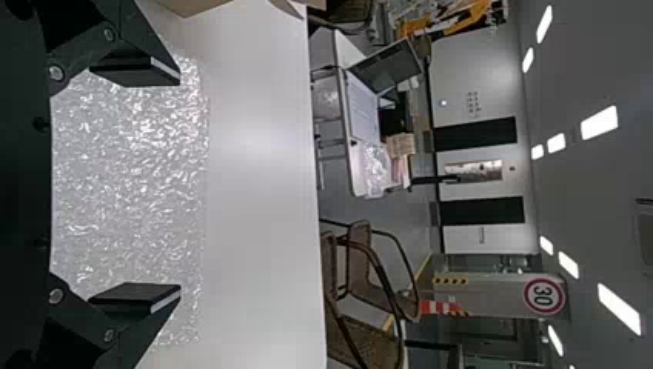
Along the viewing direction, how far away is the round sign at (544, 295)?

Its depth is about 160.8 inches.

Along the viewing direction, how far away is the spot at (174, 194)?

Its depth is about 12.8 inches.

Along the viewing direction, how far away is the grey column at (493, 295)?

Its depth is about 222.2 inches.

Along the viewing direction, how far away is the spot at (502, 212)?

Its depth is about 283.4 inches.

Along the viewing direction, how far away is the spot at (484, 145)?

Its depth is about 282.4 inches.

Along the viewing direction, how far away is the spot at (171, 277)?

Its depth is about 12.8 inches.

